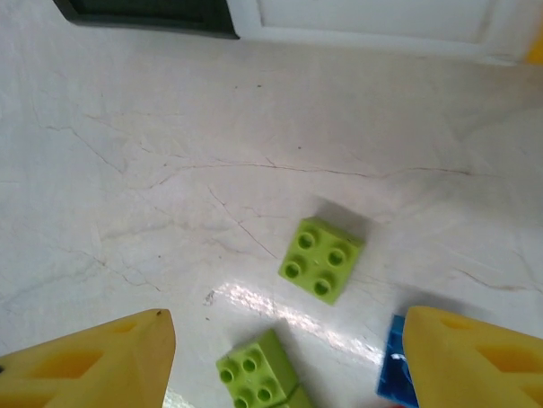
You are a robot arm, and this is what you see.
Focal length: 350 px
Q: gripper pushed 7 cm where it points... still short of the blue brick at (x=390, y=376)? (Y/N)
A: N
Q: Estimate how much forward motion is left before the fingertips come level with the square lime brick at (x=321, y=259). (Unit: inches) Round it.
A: 3
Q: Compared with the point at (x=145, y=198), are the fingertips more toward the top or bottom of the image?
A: bottom
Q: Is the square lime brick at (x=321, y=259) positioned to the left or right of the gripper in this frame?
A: right
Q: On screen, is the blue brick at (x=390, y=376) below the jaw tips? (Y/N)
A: Y
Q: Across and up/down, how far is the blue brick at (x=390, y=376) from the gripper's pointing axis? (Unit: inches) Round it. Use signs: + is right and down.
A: [2, 3]
